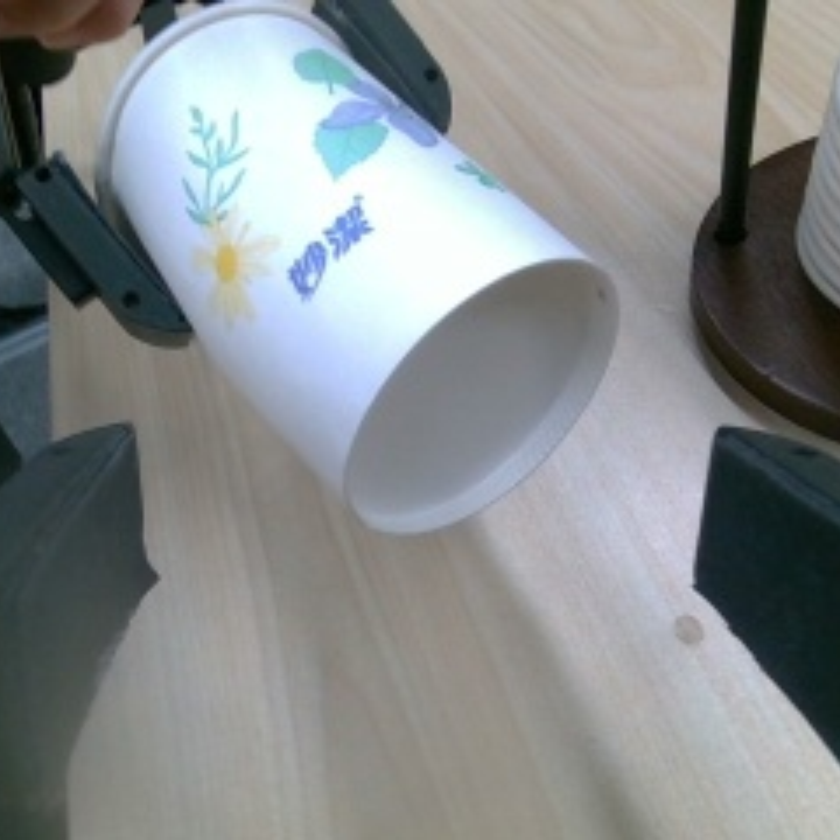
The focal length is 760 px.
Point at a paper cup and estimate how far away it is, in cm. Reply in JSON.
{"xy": [400, 313], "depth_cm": 9.8}
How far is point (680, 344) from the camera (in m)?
0.21
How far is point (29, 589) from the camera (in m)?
0.06
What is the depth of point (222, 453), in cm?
23.1
